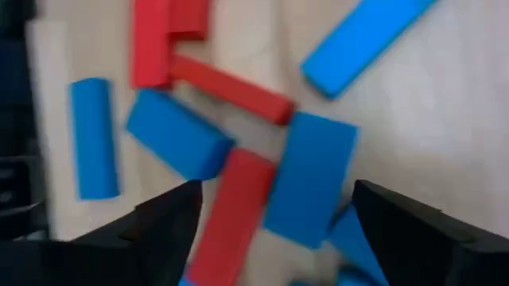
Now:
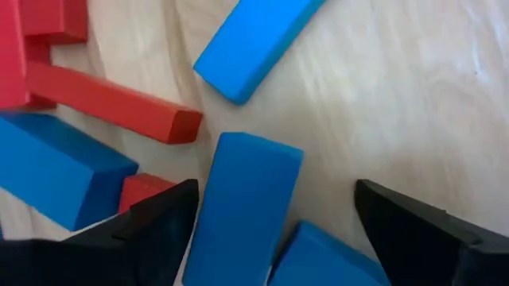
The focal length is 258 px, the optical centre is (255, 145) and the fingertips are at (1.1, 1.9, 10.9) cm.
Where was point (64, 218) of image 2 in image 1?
[188, 171]
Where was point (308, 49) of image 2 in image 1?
[394, 60]
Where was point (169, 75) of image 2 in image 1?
[272, 71]
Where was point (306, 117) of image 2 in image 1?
[382, 113]
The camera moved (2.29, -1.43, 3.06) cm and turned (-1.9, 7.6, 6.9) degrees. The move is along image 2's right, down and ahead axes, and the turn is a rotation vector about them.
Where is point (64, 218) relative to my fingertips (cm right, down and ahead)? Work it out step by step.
Match in image 1: (188, 171)
Lens distortion: small
Corrected for the turn = (188, 171) rotated by (1.9, -7.6, -6.9) degrees = (154, 174)
Shift in x = 154 - 64 = 90 px
Pixels from centre = 154 - 255 = -101 px
Depth = (focal length × move right - pixels from centre × move ahead) / shift = (258 × 2.29 - (-101) × 3.06) / 90 = (590.82 - (-309.06)) / 90 = 899.88 / 90 = 10.0 cm
Right of the camera = (x - centre x) × depth / focal length = (64 - 255) × 10.0 / 258 = -7.4 cm
Down from the camera = (y - centre y) × depth / focal length = (218 - 145) × 10.0 / 258 = 2.8 cm
From the fingertips = (right, down, depth) - fingertips = (-7.4, 2.8, 10.0) - (1.1, 1.9, 10.9) = (-8.5, 0.9, -0.9) cm
If I closed now, would that point be between the fingertips? no
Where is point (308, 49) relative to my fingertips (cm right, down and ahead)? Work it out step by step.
Match in image 1: (394, 60)
Lens distortion: small
Corrected for the turn = (394, 60) rotated by (1.9, -7.6, -6.9) degrees = (343, 42)
Shift in x = 343 - 308 = 35 px
Pixels from centre = 343 - 255 = 88 px
Depth = (focal length × move right - pixels from centre × move ahead) / shift = (258 × 2.29 - 88 × 3.06) / 35 = (590.82 - 269.28) / 35 = 321.54 / 35 = 9.2 cm
Right of the camera = (x - centre x) × depth / focal length = (308 - 255) × 9.2 / 258 = 1.9 cm
Down from the camera = (y - centre y) × depth / focal length = (49 - 145) × 9.2 / 258 = -3.4 cm
From the fingertips = (right, down, depth) - fingertips = (1.9, -3.4, 9.2) - (1.1, 1.9, 10.9) = (0.8, -5.3, -1.7) cm
If I closed now, would that point be between the fingertips? no
